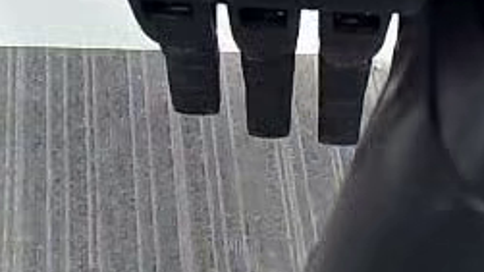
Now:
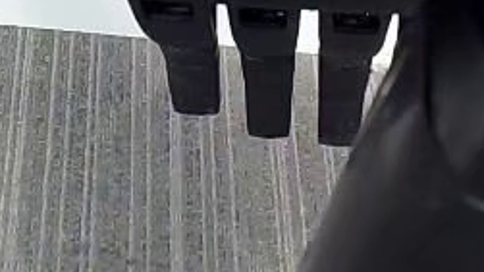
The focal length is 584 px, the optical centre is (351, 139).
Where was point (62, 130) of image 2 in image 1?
[61, 152]
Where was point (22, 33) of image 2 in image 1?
[12, 53]
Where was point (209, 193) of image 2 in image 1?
[217, 208]
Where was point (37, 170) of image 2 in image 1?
[39, 196]
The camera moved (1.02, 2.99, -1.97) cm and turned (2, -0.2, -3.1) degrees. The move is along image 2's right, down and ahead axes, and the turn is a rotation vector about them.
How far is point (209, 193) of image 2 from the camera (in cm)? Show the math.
Same point in image 1: (217, 208)
Lens distortion: small
Without the rotation = (217, 208) rotated by (-2, 0.2, 3.1) degrees = (214, 221)
Parallax in y = 221 - 193 = 28 px
Pixels from centre = 221 - 139 = 82 px
Depth = (focal length * move down - pixels from centre * move ahead) / parallax = (584 * 2.99 - 82 * (-1.97)) / 28 = (1746.16 - (-161.54)) / 28 = 1907.7 / 28 = 68.1 cm
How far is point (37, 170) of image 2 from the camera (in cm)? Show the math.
Same point in image 1: (39, 196)
Lens distortion: small
Without the rotation = (39, 196) rotated by (-2, 0.2, 3.1) degrees = (37, 200)
Parallax in y = 200 - 170 = 30 px
Pixels from centre = 200 - 139 = 61 px
Depth = (focal length * move down - pixels from centre * move ahead) / parallax = (584 * 2.99 - 61 * (-1.97)) / 30 = (1746.16 - (-120.17)) / 30 = 1866.33 / 30 = 62.2 cm
